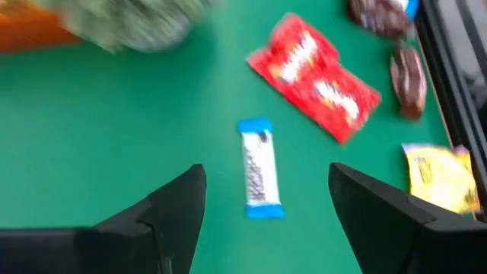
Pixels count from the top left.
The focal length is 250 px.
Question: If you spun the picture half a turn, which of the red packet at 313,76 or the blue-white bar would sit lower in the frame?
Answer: The red packet.

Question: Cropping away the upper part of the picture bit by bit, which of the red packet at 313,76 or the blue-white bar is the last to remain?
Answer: The blue-white bar.

